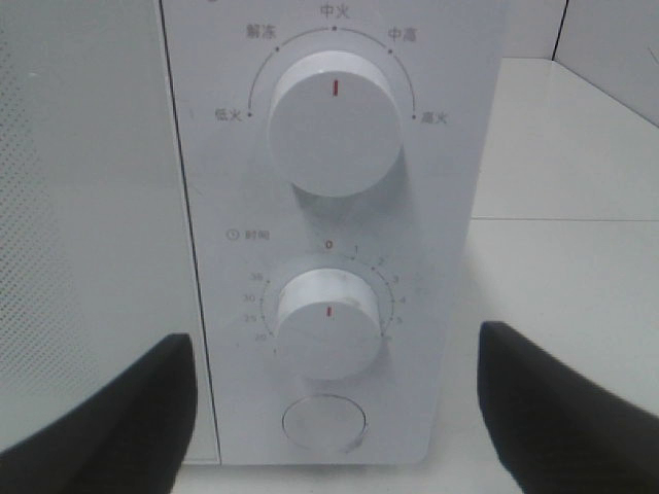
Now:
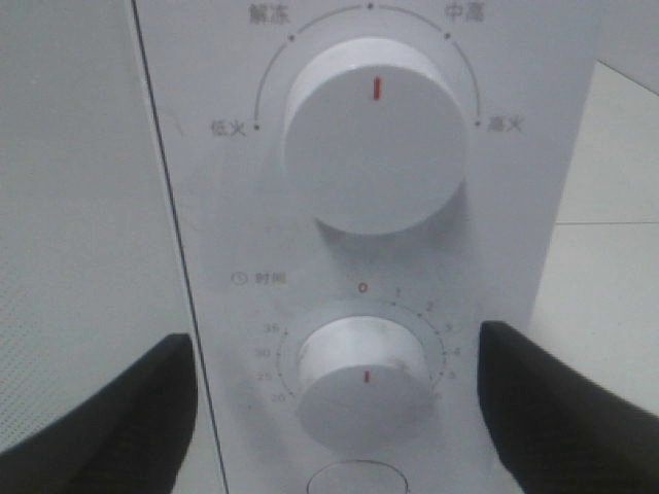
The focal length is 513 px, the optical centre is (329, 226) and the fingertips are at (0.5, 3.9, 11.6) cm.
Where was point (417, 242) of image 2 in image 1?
[370, 208]
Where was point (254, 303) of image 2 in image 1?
[244, 255]
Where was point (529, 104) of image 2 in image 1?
[451, 103]
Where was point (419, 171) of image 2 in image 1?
[366, 148]
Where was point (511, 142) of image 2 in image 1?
[438, 131]
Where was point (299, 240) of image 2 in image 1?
[279, 204]
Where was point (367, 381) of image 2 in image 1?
[329, 315]
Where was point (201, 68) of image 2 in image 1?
[209, 68]
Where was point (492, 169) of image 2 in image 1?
[425, 152]
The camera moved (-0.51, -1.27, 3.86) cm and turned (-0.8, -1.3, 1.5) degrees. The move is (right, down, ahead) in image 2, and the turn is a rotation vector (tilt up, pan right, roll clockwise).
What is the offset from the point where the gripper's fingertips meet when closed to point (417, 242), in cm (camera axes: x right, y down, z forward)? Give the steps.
Same point in image 1: (370, 208)
Lens distortion: small
With the camera's turn undone = (370, 208) rotated by (0.8, 1.3, -1.5) degrees = (381, 200)
Disparity in y = 200 − 242 = -42 px
Pixels from centre = 200 − 226 = -26 px
Depth = (focal length × move down − pixels from centre × move ahead) / disparity = (513 × (-1.27) − (-26) × 3.86) / (-42) = (-651.51 − (-100.36)) / (-42) = -551.15 / (-42) = 13.1 cm
Right of the camera = (x − centre x) × depth / focal length = (417 − 329) × 13.1 / 513 = 2.2 cm
Down from the camera = (y − centre y) × depth / focal length = (242 − 226) × 13.1 / 513 = 0.4 cm
Offset = (right, down, depth) − fingertips = (2.2, 0.4, 13.1) − (0.5, 3.9, 11.6) = (1.7, -3.5, 1.5) cm
Between the fingers? no
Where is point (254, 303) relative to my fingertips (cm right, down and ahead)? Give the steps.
Same point in image 1: (244, 255)
Lens distortion: small
With the camera's turn undone = (244, 255) rotated by (0.8, 1.3, -1.5) degrees = (257, 250)
Disparity in y = 250 − 303 = -53 px
Pixels from centre = 250 − 226 = 24 px
Depth = (focal length × move down − pixels from centre × move ahead) / disparity = (513 × (-1.27) − 24 × 3.86) / (-53) = (-651.51 − 92.64) / (-53) = -744.15 / (-53) = 14.0 cm
Right of the camera = (x − centre x) × depth / focal length = (254 − 329) × 14.0 / 513 = -2.0 cm
Down from the camera = (y − centre y) × depth / focal length = (303 − 226) × 14.0 / 513 = 2.1 cm
Offset = (right, down, depth) − fingertips = (-2.0, 2.1, 14.0) − (0.5, 3.9, 11.6) = (-2.5, -1.8, 2.4) cm
Between the fingers? no
